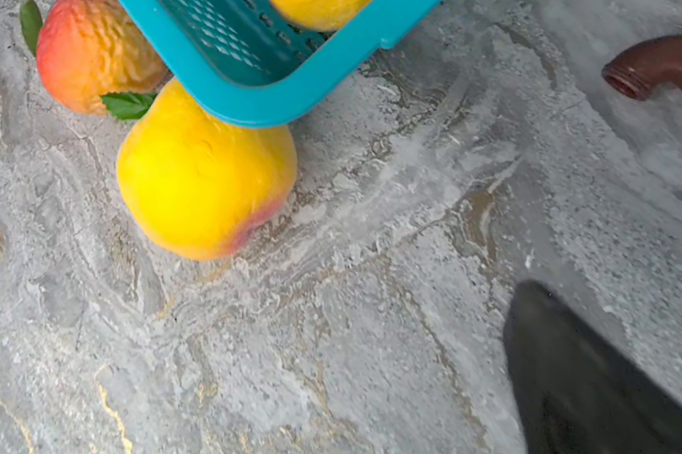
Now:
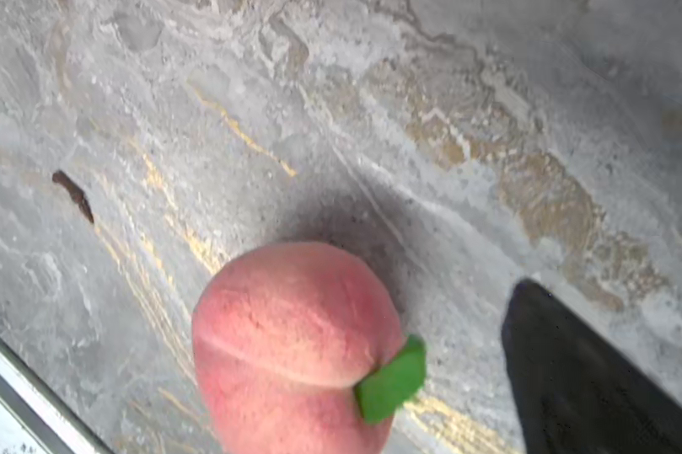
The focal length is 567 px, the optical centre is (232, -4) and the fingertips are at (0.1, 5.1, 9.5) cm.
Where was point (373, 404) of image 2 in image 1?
out of view
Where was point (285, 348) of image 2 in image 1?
out of view
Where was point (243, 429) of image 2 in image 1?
out of view
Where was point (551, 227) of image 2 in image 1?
out of view
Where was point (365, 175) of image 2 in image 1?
out of view
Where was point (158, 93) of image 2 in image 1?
[63, 380]
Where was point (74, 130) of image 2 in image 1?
out of view
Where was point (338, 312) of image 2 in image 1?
out of view
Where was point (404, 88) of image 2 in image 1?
out of view
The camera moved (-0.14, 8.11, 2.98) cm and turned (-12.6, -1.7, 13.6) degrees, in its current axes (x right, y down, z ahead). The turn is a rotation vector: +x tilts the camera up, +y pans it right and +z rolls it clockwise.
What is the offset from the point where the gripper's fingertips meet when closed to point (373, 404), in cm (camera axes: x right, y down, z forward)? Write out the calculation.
Match in image 1: out of view, so can't triangulate
Depth by eye ≈ 17.4 cm
Right of the camera ≈ 4.4 cm
Down from the camera ≈ 11.7 cm
Offset = (right, down, depth) − fingertips = (4.4, 11.7, 17.4) − (0.1, 5.1, 9.5) = (4.3, 6.6, 7.9) cm
Between the fingers? no
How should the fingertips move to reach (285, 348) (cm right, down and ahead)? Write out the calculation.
Match in image 1: out of view, so can't triangulate
Depth by eye ≈ 18.2 cm
Right of the camera ≈ 1.7 cm
Down from the camera ≈ 10.6 cm
Offset = (right, down, depth) − fingertips = (1.7, 10.6, 18.2) − (0.1, 5.1, 9.5) = (1.6, 5.5, 8.7) cm
Between the fingers? no
